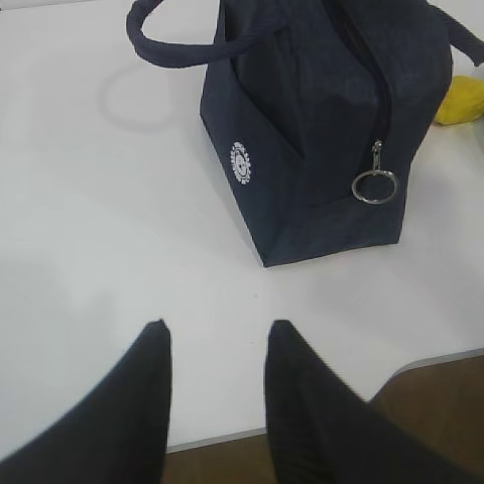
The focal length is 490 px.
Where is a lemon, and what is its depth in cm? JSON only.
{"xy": [463, 98], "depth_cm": 49.7}
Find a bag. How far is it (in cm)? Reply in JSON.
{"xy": [321, 122], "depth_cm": 29.5}
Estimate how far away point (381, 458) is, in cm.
6.6
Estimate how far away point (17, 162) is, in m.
0.488
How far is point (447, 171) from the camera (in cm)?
47.3
